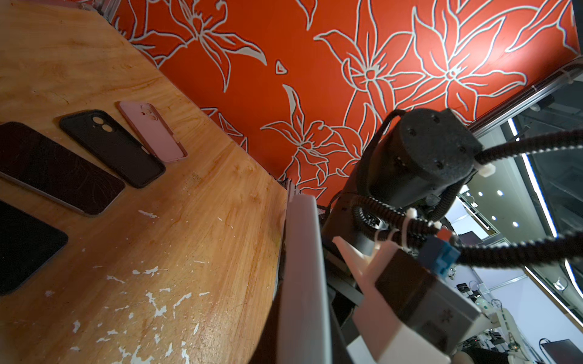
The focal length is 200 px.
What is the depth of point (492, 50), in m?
0.598
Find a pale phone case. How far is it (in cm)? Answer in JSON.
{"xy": [303, 277], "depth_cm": 6.3}
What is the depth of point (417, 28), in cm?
57.9
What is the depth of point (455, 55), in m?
0.607
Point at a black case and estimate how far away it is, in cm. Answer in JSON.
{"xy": [110, 145], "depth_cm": 35.8}
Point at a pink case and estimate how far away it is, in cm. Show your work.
Position in the image: (154, 135)
Edges: (131, 101), (175, 160)
Span in the image = √((175 − 131)² + (160 − 101)²) = 74 px
Physical span ≈ 15.3 cm
Distance from the camera = focal length × physical span ÷ span in the image = 200 × 15.3 ÷ 74 = 41.4 cm
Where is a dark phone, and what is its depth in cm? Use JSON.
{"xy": [57, 170], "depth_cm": 28.0}
